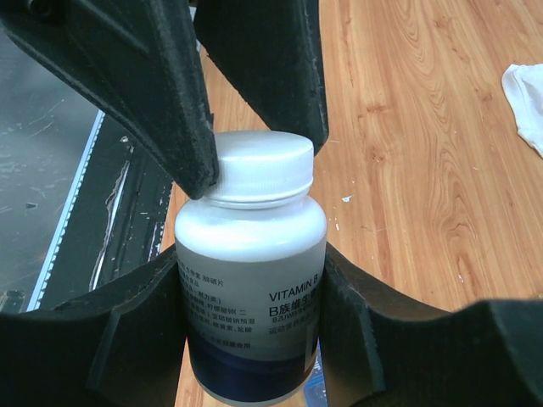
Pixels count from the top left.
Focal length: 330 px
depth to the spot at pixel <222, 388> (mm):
108
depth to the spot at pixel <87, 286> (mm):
364
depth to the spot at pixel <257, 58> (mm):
111
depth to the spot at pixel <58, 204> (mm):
409
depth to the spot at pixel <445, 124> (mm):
489
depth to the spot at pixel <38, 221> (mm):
398
